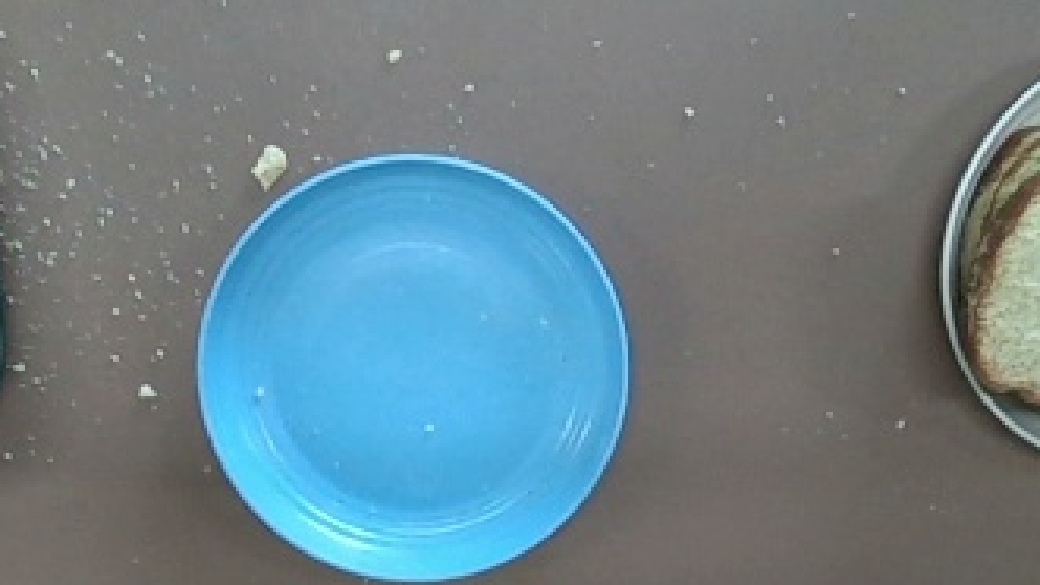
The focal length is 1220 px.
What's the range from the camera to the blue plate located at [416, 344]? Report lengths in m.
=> approximately 0.574 meters
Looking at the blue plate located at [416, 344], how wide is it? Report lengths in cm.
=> approximately 19.6 centimeters
